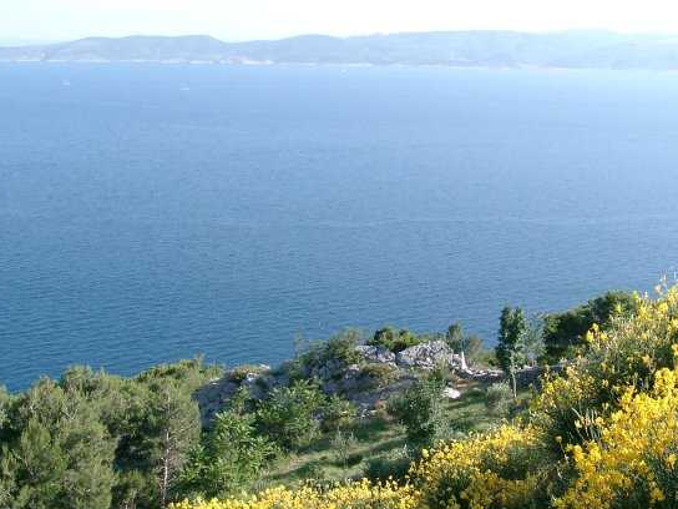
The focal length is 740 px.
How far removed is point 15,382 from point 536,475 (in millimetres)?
42351

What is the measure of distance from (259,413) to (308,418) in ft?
6.49

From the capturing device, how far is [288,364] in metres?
39.0

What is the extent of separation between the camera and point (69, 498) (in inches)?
848

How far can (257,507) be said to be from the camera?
1091 cm

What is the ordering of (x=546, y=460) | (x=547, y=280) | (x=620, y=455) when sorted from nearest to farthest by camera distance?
(x=620, y=455)
(x=546, y=460)
(x=547, y=280)

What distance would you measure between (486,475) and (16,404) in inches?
843

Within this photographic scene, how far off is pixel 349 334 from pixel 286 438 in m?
12.1

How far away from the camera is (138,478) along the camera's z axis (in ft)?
78.4

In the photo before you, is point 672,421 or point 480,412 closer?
point 672,421

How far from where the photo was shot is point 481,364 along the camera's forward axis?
39.0 m

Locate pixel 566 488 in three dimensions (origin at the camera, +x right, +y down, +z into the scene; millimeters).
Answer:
(2677, 2756, 8739)

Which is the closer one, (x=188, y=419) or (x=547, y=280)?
(x=188, y=419)

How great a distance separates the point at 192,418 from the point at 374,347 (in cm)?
1695

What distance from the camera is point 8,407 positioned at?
2878 cm

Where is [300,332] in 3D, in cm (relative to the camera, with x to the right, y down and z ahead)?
(-277, 569, 5375)

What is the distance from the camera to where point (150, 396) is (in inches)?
1217

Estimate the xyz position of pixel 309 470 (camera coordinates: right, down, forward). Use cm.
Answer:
(-92, 678, 2314)

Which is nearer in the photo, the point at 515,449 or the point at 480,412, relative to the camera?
the point at 515,449

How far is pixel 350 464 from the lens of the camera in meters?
23.4

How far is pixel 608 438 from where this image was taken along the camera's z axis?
6.93m

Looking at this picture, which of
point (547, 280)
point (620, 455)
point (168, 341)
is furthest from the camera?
point (547, 280)

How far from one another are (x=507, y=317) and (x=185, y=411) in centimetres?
1549
